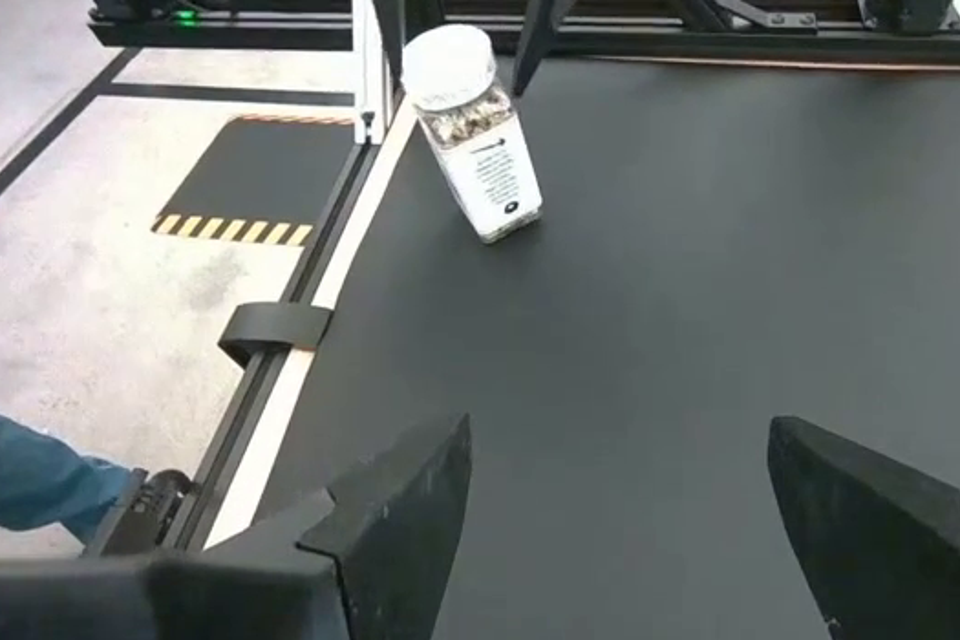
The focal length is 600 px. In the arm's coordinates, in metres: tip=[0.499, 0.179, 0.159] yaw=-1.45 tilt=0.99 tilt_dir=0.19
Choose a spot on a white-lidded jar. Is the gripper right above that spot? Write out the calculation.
White-lidded jar: pixel (458, 94)
Going straight down, the gripper lands at: (633, 611)
Gap right in the image ≈ -0.067 m
Gap up in the image ≈ 0.196 m
Image right, in the arm's axes = (cos(yaw), sin(yaw)) = (cos(-1.45), sin(-1.45)) = (0.121, -0.993)
Image up, in the arm's axes = (-sin(yaw), cos(yaw)) = (0.993, 0.121)
Move = gap right * image right + gap up * image up = -0.067 * (0.121, -0.993) + 0.196 * (0.993, 0.121) = (0.187, 0.090) m
Goal = tip + move = (0.499, 0.179) + (0.187, 0.090) = (0.686, 0.269) m
Length of the move = sqrt(0.187^2 + 0.090^2) = 0.208 m
Lined up (within 0.02 m)? 0.208 >= 0.02, so no
